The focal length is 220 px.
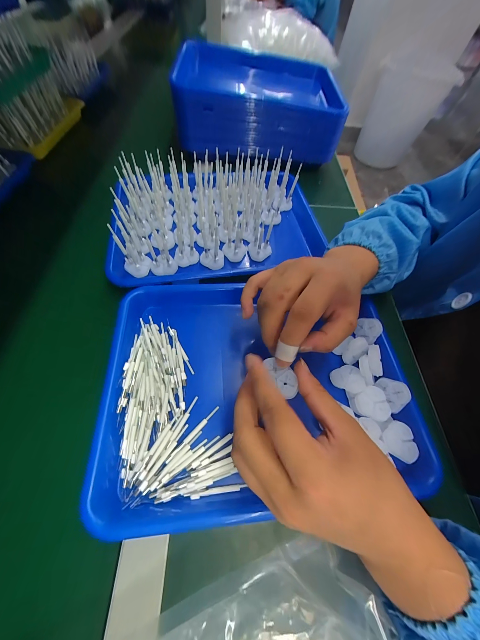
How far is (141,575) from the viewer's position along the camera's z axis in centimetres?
18.8

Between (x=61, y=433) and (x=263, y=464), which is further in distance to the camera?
(x=61, y=433)

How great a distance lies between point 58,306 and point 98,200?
1.071ft

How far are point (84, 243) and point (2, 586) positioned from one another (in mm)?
788

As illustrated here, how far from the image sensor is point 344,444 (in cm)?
15.3

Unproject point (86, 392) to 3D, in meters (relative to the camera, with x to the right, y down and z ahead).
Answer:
(-0.477, 0.224, 0.691)

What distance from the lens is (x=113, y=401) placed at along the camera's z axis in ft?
0.748

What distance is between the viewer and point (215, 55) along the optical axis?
19.04 inches

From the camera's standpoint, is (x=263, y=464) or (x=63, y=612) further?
(x=63, y=612)

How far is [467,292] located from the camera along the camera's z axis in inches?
9.41

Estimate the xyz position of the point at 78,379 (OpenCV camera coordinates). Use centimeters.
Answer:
(-49.7, 18.4, 68.8)

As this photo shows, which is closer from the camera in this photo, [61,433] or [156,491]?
[156,491]

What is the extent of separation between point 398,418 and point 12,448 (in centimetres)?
86.0

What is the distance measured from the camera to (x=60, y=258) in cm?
60.8

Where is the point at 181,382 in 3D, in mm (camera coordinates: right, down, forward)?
(-67, 70, 252)

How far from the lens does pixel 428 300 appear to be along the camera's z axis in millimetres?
291

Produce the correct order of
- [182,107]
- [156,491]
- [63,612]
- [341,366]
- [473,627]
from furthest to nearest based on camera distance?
[63,612], [182,107], [341,366], [156,491], [473,627]

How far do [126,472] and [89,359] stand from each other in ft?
2.010

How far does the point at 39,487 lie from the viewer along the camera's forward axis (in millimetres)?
569

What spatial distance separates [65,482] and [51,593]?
20.6 cm

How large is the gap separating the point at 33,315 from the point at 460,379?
942 mm

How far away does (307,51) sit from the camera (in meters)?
0.756

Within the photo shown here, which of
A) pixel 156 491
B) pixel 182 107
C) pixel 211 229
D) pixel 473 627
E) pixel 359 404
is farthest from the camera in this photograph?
pixel 182 107
